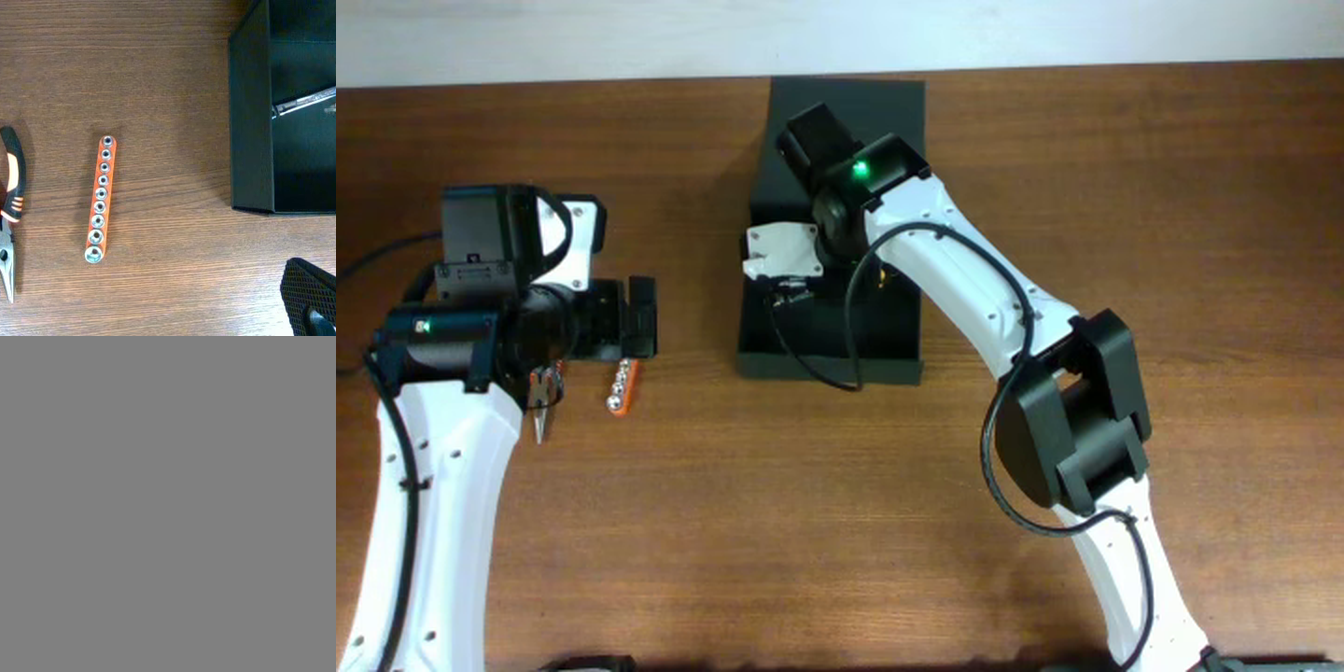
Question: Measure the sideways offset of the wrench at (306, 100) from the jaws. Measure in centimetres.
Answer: Right: 17.0cm.

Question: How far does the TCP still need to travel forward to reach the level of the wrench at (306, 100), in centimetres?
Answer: About 23.9cm.

